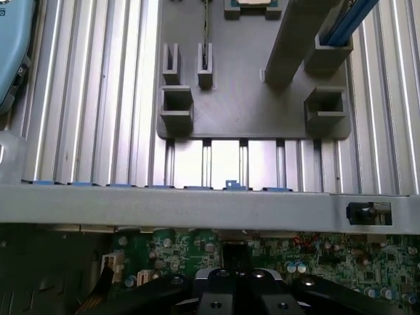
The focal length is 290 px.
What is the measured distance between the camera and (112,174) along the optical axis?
29.8 centimetres

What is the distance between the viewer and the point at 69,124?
0.309 metres

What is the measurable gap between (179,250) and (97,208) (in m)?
0.158

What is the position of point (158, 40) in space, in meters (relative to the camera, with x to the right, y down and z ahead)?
(-0.060, -0.134, 0.331)

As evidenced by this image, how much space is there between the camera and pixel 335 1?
0.190 meters

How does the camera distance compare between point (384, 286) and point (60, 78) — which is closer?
point (384, 286)

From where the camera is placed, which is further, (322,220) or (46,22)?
(46,22)

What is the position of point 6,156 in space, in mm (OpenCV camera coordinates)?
(-116, 0, 163)

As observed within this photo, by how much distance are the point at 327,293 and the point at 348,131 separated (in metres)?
0.250

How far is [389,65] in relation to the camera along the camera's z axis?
1.075 feet

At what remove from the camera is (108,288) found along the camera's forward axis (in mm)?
206

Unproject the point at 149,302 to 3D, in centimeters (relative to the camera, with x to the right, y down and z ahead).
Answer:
(-1.9, 4.6, 8.9)

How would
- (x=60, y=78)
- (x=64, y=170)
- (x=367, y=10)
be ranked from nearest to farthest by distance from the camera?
(x=367, y=10), (x=64, y=170), (x=60, y=78)

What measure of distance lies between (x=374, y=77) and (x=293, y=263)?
0.230 metres

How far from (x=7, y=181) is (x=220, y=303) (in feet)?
0.452

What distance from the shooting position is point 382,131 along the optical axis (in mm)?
310

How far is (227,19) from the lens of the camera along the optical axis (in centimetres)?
33.2

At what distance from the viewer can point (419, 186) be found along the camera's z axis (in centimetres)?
29.4

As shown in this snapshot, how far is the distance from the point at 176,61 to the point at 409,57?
10.56 inches

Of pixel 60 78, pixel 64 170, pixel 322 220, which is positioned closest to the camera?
pixel 322 220

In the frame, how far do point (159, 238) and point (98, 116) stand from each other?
0.148 m

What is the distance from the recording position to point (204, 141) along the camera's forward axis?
31.0cm

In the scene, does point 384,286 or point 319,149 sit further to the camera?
point 319,149
